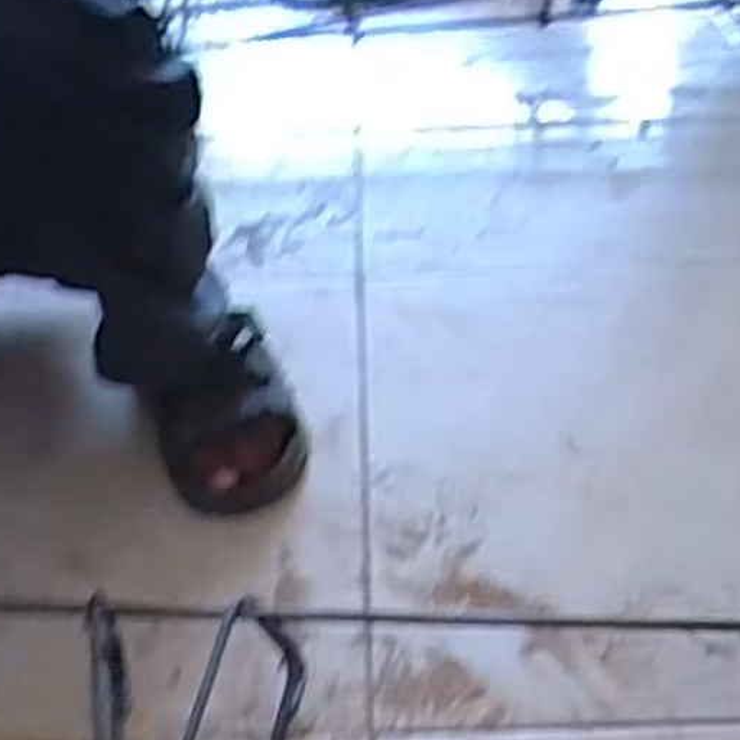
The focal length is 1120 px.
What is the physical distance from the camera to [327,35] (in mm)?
1362

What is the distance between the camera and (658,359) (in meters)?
0.90

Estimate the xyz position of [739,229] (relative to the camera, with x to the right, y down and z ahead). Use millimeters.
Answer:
(333, -127, 1014)

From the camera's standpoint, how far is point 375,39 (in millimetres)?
1340

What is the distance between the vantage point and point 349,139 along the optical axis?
1279 mm

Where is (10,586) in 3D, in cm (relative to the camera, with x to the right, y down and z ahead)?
(-25.4, 15.3, 78.8)

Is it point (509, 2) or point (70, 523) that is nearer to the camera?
point (70, 523)

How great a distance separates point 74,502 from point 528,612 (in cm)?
34.5

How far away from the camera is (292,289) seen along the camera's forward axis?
40.58 inches

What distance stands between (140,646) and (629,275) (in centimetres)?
52.2

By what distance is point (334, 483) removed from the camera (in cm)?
84.0

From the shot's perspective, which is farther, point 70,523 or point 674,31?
point 674,31

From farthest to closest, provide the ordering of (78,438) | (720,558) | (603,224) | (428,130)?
(428,130) → (603,224) → (78,438) → (720,558)

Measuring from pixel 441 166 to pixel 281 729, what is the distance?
2.193ft

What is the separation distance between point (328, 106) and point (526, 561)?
27.98 inches

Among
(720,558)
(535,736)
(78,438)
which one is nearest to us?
(535,736)

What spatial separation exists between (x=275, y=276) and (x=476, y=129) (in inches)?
14.29

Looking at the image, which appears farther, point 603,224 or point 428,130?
point 428,130

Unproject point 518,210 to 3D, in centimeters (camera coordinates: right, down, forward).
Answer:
(14.6, -15.8, 110.5)

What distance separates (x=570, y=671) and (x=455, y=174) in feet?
1.99

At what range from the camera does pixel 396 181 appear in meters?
1.16

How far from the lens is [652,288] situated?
3.169 feet

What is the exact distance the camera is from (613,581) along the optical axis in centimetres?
75.7
